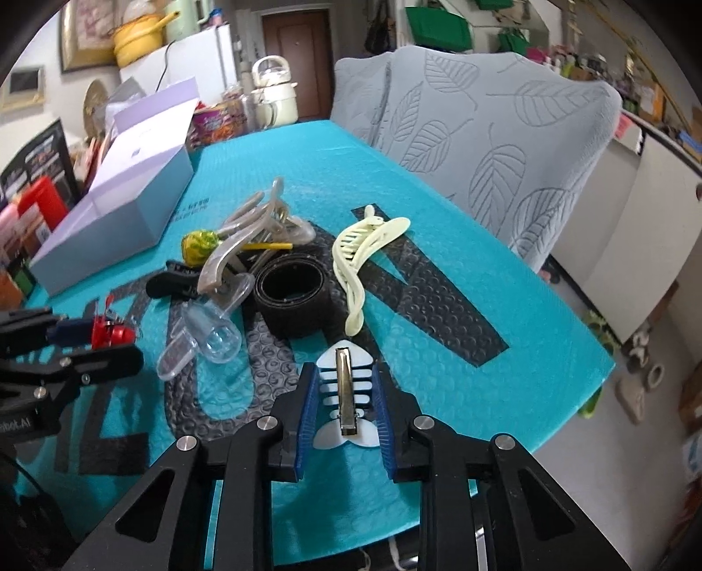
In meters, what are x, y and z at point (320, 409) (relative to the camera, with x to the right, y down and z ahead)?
(-0.011, 0.049, 0.115)

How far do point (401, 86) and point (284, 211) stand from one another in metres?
0.433

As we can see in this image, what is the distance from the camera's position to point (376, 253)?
187mm

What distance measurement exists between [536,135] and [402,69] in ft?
1.018

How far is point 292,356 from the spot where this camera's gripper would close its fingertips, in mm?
31

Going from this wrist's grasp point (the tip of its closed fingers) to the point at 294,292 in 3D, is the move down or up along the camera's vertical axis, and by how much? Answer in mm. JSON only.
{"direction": "up", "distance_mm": 41}

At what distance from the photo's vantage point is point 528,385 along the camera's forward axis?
10.5cm

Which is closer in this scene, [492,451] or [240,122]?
[492,451]

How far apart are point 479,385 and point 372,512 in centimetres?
7.4

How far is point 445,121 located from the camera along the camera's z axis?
1.113 feet

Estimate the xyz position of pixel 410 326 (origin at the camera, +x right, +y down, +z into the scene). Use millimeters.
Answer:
(35, 14, 142)

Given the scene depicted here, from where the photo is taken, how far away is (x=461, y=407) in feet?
0.348

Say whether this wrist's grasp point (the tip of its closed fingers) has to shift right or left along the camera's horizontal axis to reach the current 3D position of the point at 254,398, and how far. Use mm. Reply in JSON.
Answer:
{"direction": "left", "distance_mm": 46}

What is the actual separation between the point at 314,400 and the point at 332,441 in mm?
22

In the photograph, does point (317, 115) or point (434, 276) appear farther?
point (317, 115)

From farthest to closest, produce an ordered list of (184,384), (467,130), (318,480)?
(467,130) → (184,384) → (318,480)

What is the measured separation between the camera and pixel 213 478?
0.063 metres

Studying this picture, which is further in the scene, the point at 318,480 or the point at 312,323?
the point at 312,323

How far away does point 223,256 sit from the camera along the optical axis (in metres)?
0.143

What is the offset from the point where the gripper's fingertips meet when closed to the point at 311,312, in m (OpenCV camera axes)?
(-0.018, -0.030, 0.003)

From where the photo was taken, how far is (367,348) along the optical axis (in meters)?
0.136

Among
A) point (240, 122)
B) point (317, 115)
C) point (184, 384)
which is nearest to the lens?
point (184, 384)

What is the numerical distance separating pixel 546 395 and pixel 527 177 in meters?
0.268

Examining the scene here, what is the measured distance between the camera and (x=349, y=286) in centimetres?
14.3

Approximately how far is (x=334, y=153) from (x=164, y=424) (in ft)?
1.156

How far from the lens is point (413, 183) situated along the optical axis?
251 millimetres

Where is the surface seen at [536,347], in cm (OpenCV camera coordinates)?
(10.3, 2.6, 11.7)
